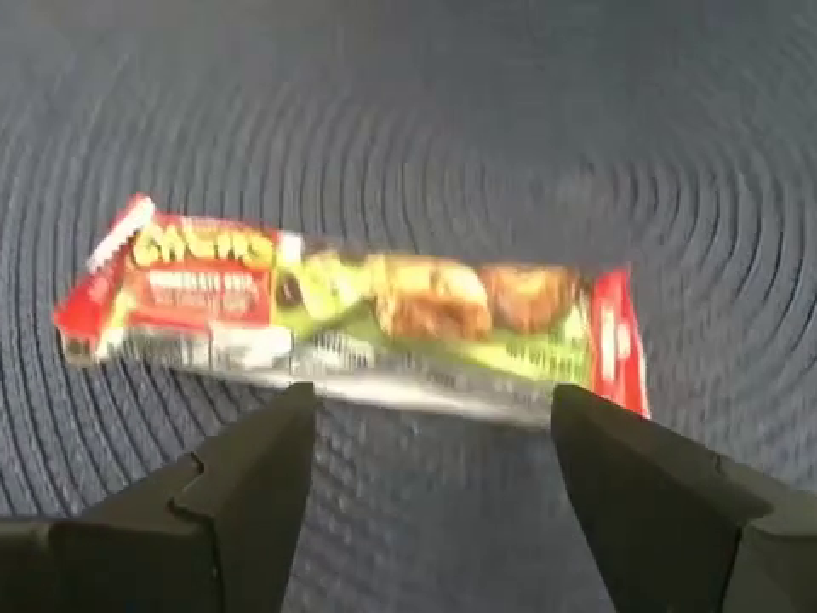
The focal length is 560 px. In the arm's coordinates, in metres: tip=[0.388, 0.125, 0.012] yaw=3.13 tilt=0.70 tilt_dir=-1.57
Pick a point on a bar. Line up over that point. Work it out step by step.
Bar: pixel (349, 307)
Where the gripper would land: (428, 422)
Offset right in the image ~ -0.018 m
Offset up in the image ~ 0.023 m
Image right, in the arm's axes = (cos(yaw), sin(yaw)) = (cos(3.13), sin(3.13)) = (-1.000, 0.012)
Image up, in the arm's axes = (-sin(yaw), cos(yaw)) = (-0.012, -1.000)
Move = offset right * image right + offset up * image up = -0.018 * (-1.000, 0.012) + 0.023 * (-0.012, -1.000) = (0.018, -0.023) m
Target = tip + move = (0.388, 0.125) + (0.018, -0.023) = (0.406, 0.102) m
Distance to move = sqrt(0.018**2 + (-0.023)**2) = 0.029 m
Lined up to begin with (within 0.02 m)? 0.029 >= 0.02, so no
